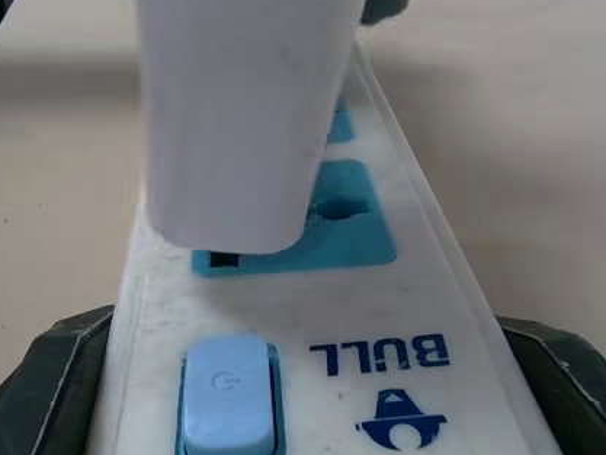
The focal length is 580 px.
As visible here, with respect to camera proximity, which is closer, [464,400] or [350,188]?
[464,400]

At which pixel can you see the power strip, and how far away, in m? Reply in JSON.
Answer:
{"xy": [403, 406], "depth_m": 0.067}

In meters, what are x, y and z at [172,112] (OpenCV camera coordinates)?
(-0.016, -0.014, 0.070)

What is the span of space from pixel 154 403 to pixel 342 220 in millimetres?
44

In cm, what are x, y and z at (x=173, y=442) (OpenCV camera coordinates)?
(-1.5, 2.5, 6.3)

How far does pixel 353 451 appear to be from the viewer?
63 millimetres

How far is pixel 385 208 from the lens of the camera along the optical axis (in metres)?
0.099

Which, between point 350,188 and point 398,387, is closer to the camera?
point 398,387

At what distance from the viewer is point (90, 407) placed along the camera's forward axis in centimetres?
6.9

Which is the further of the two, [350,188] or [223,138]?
[350,188]

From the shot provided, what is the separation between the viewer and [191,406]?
0.065m

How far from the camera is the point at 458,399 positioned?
0.223 ft

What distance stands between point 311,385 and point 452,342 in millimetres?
19

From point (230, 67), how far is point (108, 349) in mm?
41

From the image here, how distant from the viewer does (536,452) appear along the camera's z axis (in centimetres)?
6.4

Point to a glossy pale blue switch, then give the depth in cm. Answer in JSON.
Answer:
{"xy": [225, 397], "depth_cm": 6.6}

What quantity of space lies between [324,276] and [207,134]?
0.027m

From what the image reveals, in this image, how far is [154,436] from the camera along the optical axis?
64 mm

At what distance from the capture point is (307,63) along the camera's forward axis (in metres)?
0.068
